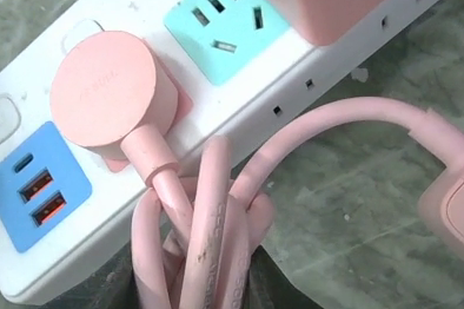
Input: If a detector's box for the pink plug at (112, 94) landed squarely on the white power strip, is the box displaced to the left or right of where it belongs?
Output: Right.
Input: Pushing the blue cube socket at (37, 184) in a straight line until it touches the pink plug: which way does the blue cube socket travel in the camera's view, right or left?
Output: Right.
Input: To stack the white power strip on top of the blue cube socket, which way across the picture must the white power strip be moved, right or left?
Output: Left.
